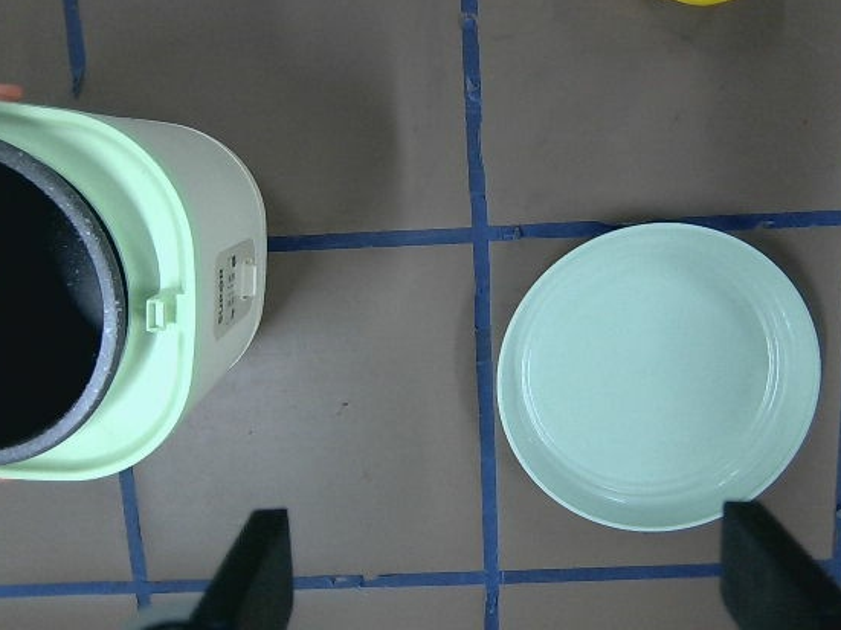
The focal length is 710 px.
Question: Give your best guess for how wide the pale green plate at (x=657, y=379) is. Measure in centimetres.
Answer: Approx. 20 centimetres.

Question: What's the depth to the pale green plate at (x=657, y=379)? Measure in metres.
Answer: Approx. 0.46 metres.

